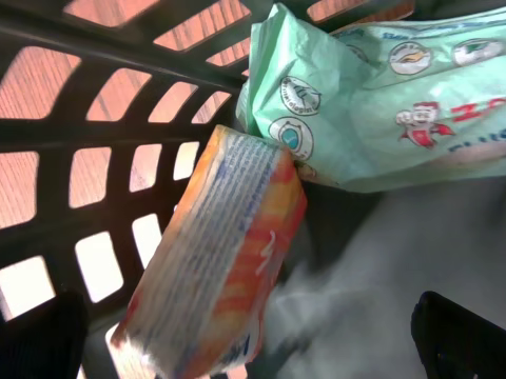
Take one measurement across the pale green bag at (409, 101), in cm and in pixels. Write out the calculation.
True size ≈ 4.7 cm
Endpoints: (408, 22), (411, 183)
Apparent size = sqrt((411 - 408)^2 + (183 - 22)^2) = 161 px
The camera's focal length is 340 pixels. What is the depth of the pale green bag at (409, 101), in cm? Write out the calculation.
Distance from the camera = focal length * true size / apparent size = 340 * 4.7 / 161 = 9.9 cm
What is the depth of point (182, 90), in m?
0.111
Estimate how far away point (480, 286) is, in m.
0.133
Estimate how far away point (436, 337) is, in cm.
8.5
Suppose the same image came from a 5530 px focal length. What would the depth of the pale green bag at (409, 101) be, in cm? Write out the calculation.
Distance from the camera = focal length * true size / apparent size = 5530 * 4.7 / 161 = 161.4 cm
